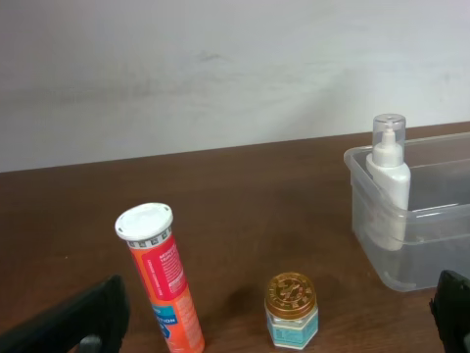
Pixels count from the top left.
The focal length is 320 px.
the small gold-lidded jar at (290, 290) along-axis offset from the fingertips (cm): 11
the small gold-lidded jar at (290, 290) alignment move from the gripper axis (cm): 1 right, 11 down
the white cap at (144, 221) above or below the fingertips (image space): above
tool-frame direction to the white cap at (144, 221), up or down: down
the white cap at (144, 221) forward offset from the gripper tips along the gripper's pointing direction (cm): 9
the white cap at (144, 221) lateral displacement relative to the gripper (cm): 9 left
